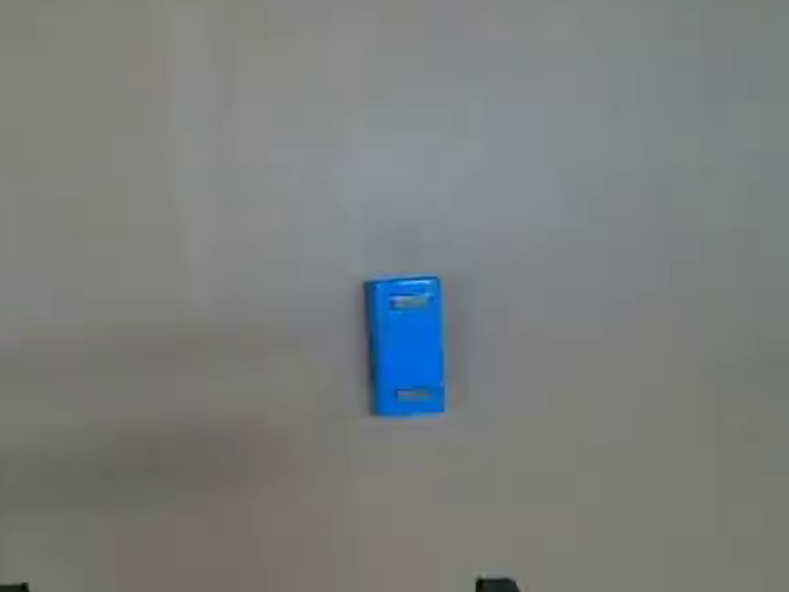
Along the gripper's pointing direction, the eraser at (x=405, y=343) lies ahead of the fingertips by 43 cm.
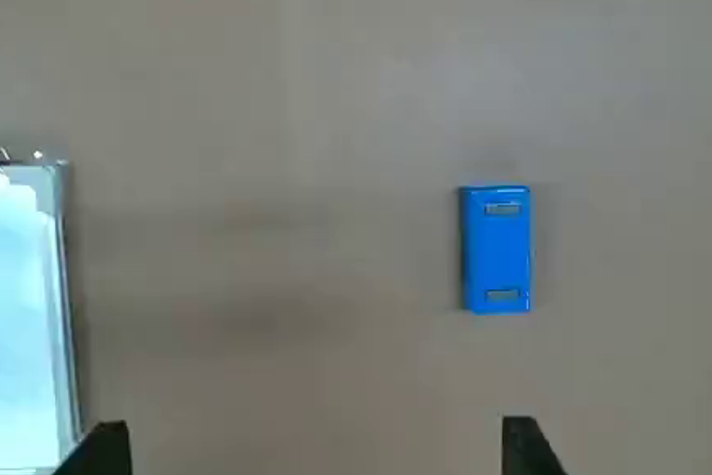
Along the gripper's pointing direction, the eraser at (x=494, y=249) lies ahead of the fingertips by 37 cm.
